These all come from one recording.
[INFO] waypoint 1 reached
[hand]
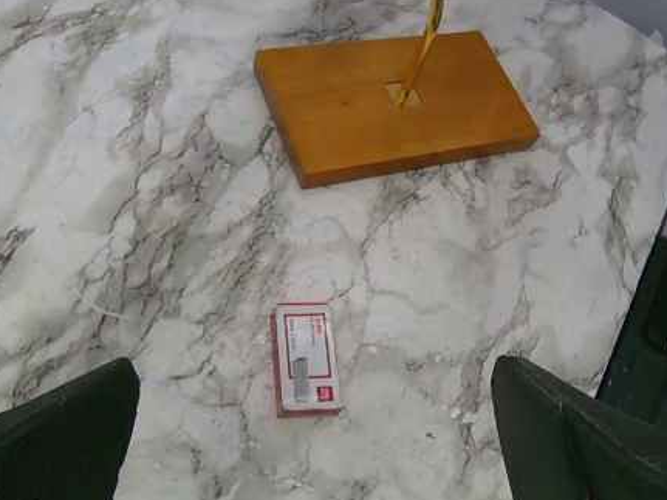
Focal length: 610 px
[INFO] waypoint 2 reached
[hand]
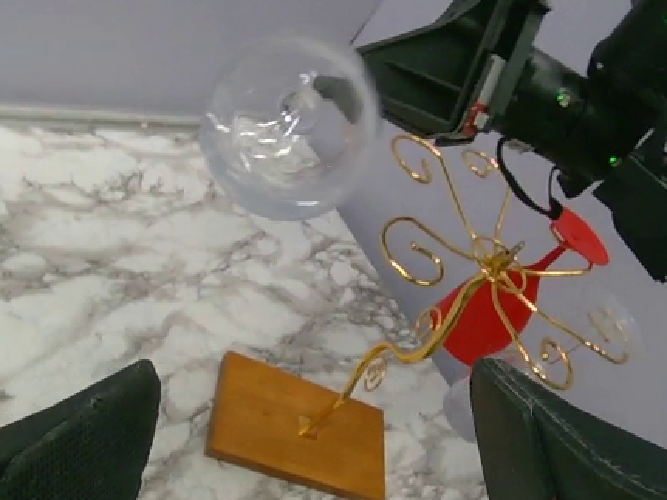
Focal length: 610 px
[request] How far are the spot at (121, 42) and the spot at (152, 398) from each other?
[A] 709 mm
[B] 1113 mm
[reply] [A]
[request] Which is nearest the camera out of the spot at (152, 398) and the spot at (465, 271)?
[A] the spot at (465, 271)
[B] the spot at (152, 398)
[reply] [B]
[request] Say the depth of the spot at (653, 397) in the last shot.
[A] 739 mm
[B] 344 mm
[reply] [A]
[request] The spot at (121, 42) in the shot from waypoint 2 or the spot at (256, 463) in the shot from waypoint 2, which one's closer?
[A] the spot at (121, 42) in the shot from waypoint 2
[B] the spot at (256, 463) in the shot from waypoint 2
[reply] [B]
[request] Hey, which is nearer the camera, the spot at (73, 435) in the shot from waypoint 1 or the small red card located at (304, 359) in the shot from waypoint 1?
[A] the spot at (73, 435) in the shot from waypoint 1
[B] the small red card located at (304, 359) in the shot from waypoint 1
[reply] [A]
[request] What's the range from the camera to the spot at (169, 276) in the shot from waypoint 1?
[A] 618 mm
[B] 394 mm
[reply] [B]
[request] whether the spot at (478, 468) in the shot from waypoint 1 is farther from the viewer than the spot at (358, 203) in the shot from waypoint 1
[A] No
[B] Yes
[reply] [A]
